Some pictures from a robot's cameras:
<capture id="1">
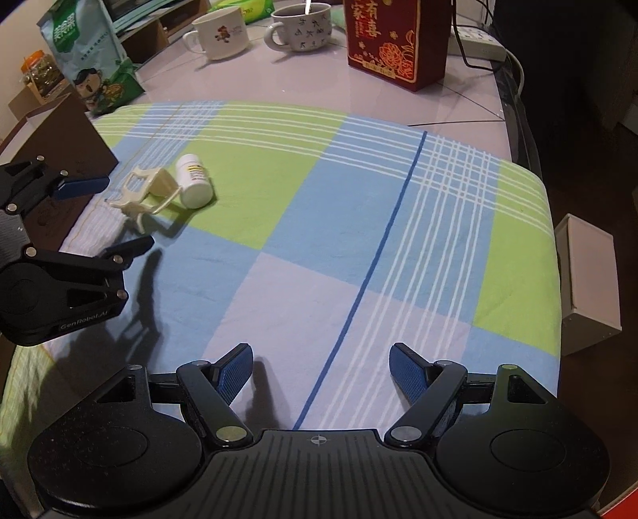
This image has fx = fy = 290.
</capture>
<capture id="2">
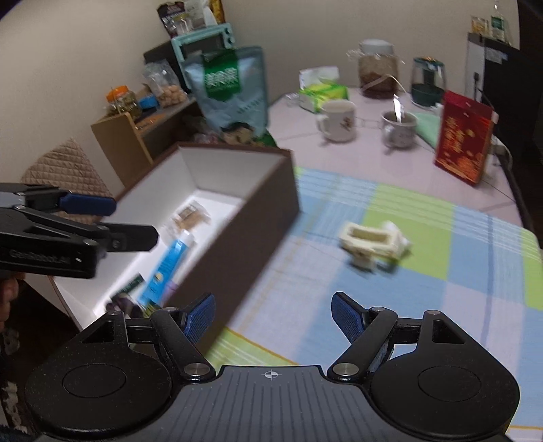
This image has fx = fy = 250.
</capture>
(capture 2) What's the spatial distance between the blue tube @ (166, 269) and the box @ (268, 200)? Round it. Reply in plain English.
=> Somewhere around 20 centimeters.
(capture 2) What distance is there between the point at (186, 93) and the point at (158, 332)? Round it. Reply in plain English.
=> They're about 130 centimeters apart.
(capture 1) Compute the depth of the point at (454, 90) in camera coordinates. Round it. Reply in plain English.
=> 28 centimeters or so.
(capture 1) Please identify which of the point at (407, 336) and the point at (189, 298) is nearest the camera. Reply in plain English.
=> The point at (407, 336) is closest.
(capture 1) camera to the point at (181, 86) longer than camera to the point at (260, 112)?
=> yes
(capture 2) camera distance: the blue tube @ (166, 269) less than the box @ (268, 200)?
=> no
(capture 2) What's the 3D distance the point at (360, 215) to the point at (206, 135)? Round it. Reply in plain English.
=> It comes to 111 centimeters.
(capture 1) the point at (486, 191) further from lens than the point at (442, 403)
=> yes
